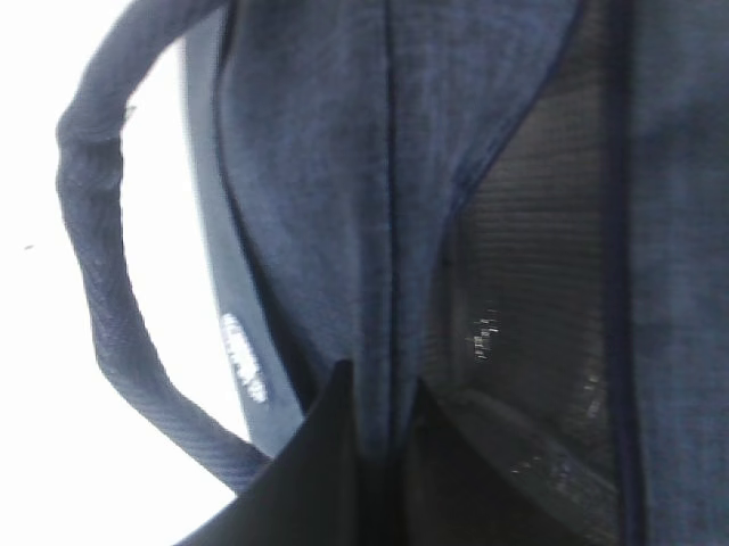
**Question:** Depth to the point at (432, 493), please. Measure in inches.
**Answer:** Approx. 3 in.

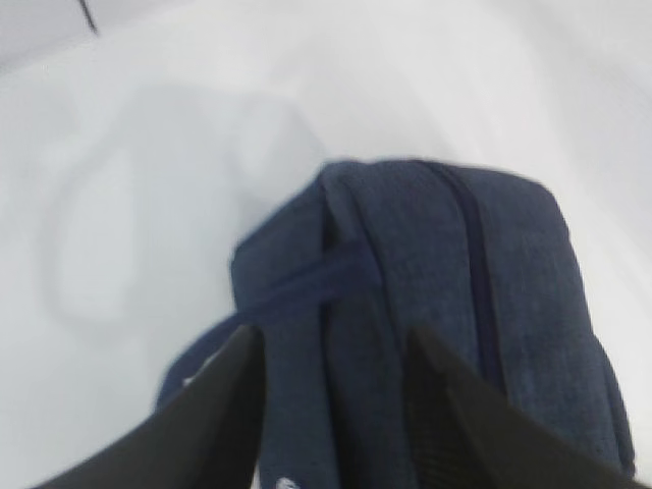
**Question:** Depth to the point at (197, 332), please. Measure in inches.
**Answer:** Approx. 13 in.

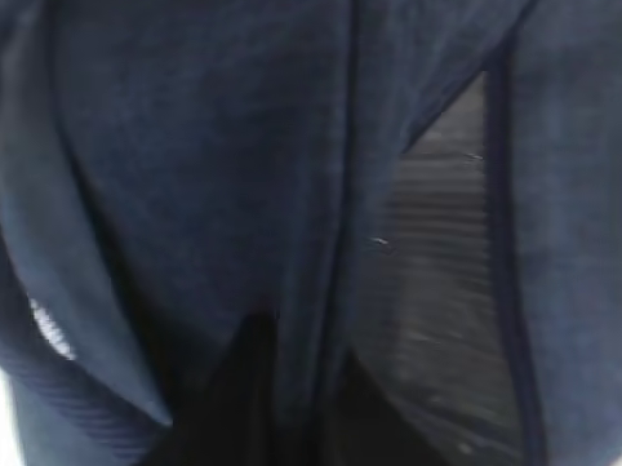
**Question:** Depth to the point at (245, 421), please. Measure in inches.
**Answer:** Approx. 3 in.

